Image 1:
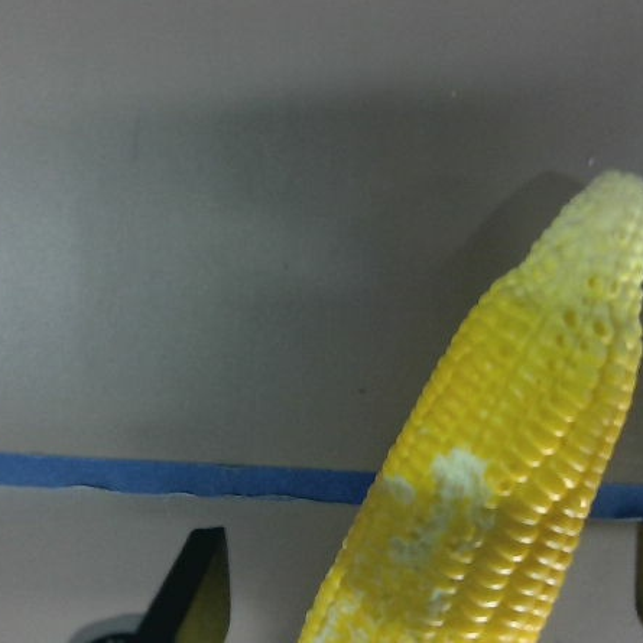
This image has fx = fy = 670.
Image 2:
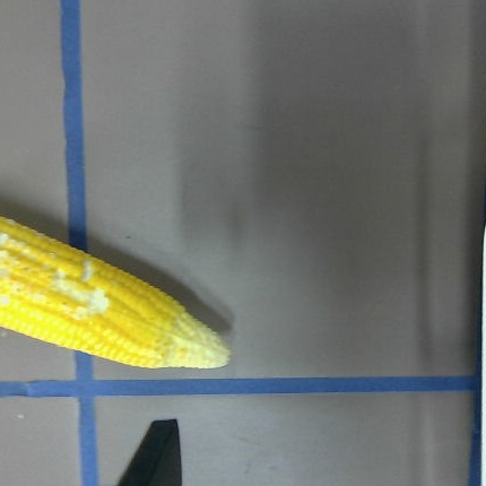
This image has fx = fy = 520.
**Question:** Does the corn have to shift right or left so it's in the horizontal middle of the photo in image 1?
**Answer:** left

